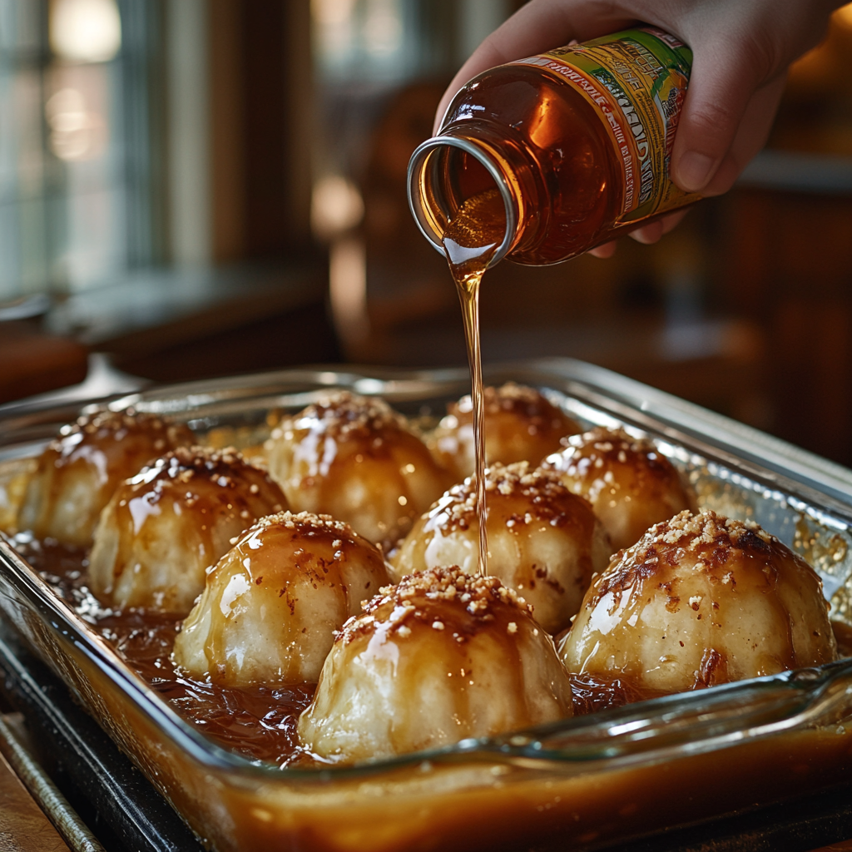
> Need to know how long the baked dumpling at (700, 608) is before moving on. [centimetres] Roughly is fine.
8
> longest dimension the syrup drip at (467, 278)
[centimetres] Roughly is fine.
12
